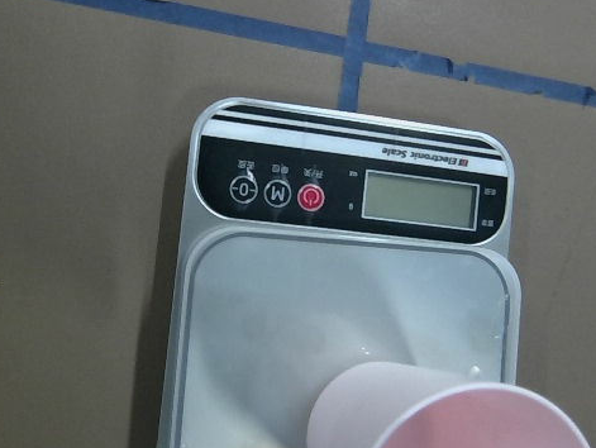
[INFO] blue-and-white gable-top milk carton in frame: No.
[INFO] range to the scale seen at 262,343: 23.7 cm.
